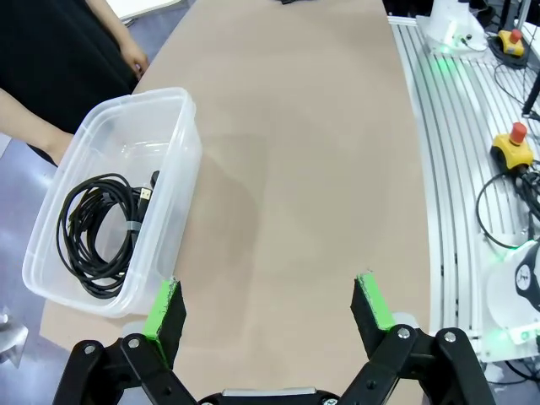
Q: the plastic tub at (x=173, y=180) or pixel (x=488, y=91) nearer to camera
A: The plastic tub at (x=173, y=180).
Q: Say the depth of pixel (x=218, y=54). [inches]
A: 25.4 in.
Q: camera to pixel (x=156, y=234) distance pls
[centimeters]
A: 33.0 cm.
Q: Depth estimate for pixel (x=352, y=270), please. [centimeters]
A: 37.2 cm.
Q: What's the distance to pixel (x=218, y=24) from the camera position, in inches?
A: 28.7 in.
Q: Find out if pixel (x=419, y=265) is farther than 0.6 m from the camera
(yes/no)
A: No.
